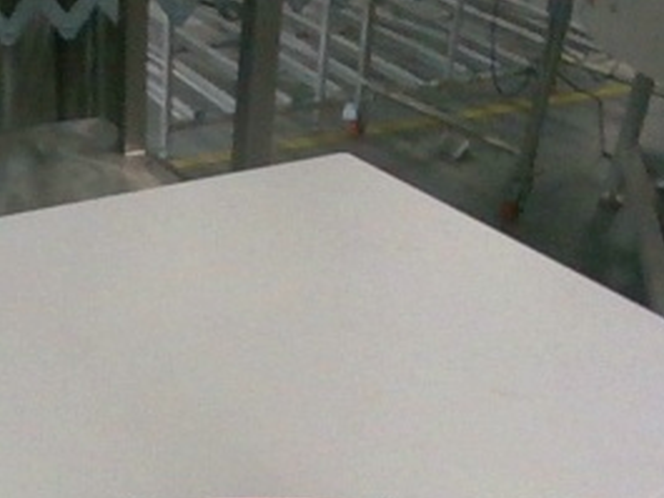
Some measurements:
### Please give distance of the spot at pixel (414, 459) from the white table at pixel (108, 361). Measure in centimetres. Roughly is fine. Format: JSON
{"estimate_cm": 19}

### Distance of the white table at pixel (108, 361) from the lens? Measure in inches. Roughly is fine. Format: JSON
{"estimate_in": 24}

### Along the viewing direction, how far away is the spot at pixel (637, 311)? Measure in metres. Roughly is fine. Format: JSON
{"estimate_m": 0.74}

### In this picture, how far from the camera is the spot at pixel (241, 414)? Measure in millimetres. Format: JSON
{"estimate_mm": 578}

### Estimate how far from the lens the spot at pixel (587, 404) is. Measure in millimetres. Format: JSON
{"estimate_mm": 631}

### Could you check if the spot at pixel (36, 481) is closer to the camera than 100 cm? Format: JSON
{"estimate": true}

